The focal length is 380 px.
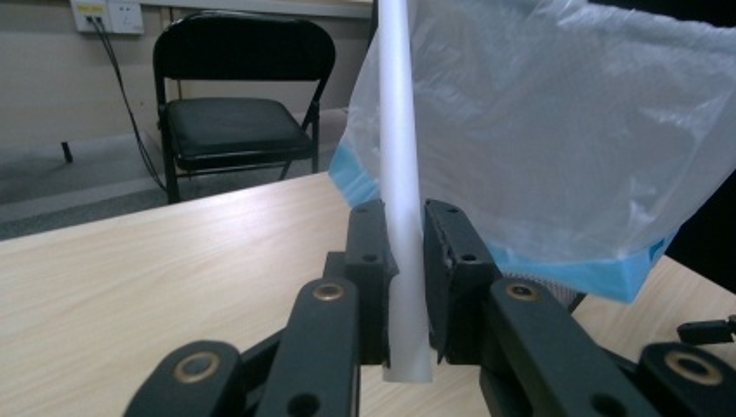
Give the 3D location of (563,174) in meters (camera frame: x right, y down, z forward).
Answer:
(0.097, -0.017, 0.187)

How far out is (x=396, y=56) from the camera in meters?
0.16

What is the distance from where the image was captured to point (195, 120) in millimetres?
1125

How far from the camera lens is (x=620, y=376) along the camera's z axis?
51 mm

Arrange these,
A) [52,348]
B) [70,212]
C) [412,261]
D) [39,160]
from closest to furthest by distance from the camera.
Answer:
[412,261], [52,348], [70,212], [39,160]

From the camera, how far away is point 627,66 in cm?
15.9

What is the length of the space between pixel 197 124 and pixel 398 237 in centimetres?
116.1

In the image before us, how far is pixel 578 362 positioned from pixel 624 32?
0.525 ft

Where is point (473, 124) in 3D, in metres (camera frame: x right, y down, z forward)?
(0.055, -0.044, 0.197)

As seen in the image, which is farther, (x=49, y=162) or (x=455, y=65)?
(x=49, y=162)

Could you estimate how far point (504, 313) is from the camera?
66 millimetres

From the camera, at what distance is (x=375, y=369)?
0.30 m

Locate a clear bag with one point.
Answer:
[563,131]

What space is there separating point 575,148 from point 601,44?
0.05 m

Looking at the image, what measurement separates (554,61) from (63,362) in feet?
1.19

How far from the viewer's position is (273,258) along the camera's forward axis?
38.7 centimetres

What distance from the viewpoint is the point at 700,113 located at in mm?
160
